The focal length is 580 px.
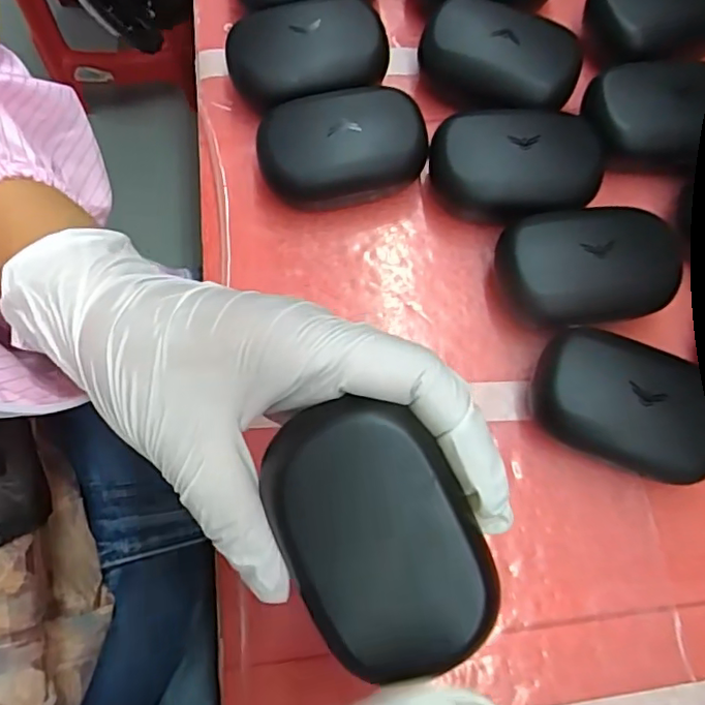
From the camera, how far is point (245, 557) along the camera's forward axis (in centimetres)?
16.8

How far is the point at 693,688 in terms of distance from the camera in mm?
250

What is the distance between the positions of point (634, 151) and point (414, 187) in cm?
11.7

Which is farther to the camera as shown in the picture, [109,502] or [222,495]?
[109,502]

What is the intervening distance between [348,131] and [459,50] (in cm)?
8.0

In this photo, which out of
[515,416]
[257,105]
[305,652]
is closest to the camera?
[305,652]

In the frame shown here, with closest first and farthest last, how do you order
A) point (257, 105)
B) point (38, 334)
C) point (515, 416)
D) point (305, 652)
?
point (38, 334)
point (305, 652)
point (515, 416)
point (257, 105)

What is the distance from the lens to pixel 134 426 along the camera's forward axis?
17.2 cm

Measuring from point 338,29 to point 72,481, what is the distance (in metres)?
0.264

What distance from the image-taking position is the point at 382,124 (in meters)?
0.291

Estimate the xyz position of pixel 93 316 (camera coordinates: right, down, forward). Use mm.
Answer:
(-82, -11, 184)

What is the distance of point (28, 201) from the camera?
0.231 metres

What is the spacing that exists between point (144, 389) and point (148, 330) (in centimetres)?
1.8

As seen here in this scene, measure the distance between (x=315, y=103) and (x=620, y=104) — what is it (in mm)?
159

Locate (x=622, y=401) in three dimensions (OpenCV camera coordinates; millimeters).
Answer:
(117, 21, 250)

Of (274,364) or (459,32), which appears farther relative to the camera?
(459,32)

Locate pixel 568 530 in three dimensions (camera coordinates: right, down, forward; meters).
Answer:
(0.100, 0.083, 0.269)

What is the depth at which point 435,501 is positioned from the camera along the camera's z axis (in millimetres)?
165

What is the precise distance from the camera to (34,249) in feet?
0.640

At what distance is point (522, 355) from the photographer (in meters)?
0.293

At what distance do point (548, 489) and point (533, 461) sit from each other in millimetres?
14

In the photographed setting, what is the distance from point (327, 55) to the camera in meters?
0.306
